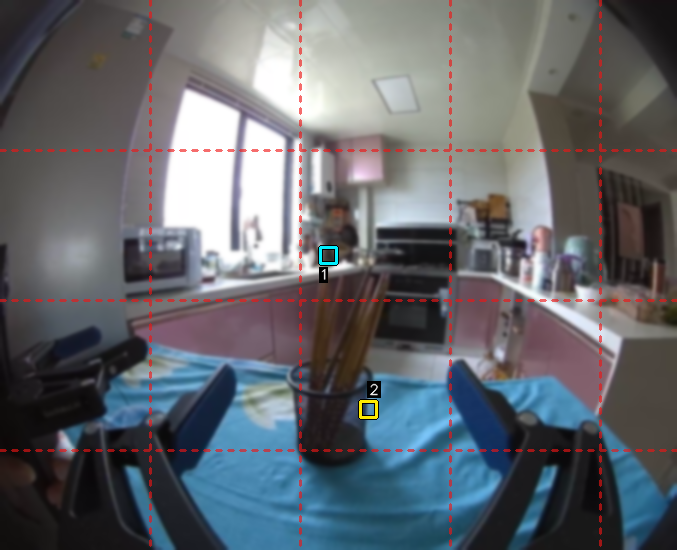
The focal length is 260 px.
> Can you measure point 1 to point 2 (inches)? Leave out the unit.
104.3
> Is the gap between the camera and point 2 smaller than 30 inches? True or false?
True.
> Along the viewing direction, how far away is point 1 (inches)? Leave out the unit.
115.1
